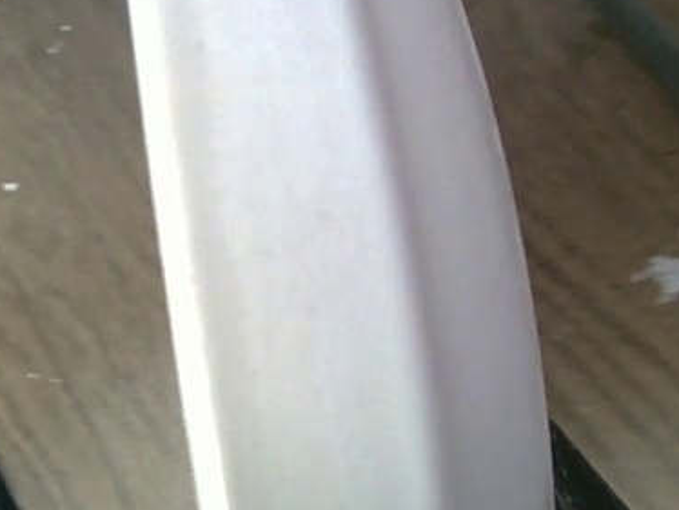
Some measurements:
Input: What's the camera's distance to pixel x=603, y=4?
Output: 0.246 metres.
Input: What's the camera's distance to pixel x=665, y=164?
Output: 0.232 metres.
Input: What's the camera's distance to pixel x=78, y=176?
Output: 0.328 metres.
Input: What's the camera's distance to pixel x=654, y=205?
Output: 0.232 metres.
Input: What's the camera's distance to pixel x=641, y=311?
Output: 0.230 metres.
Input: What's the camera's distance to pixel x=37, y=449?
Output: 0.315 metres.
